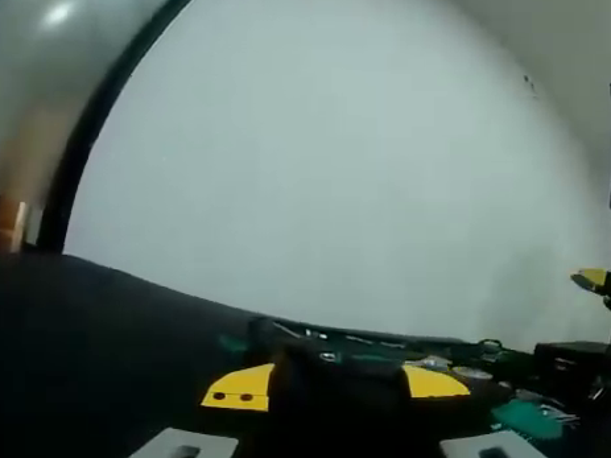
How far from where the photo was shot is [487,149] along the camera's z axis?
3.030 feet

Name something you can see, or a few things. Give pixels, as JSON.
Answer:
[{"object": "open black toolbox", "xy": [362, 347]}, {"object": "black table", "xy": [52, 324]}]

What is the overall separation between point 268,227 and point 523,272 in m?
1.09

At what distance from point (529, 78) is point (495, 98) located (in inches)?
27.06

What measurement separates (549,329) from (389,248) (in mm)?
1233

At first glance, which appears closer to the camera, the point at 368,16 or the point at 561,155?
the point at 368,16

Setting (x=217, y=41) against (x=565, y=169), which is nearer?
(x=217, y=41)

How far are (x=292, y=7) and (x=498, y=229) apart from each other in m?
1.12

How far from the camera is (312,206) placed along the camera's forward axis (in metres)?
0.69

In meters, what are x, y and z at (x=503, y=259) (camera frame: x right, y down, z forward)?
(0.778, 0.114, 0.899)

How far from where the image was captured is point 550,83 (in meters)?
1.16

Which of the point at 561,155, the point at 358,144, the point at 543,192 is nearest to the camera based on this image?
the point at 358,144

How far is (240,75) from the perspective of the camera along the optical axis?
666 mm

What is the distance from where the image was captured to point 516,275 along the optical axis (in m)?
0.92

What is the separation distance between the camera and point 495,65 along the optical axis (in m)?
1.04

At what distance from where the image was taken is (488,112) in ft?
3.14

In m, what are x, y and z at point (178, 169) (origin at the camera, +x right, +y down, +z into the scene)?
(-0.305, -0.141, 0.607)

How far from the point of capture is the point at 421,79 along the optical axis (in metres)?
0.85
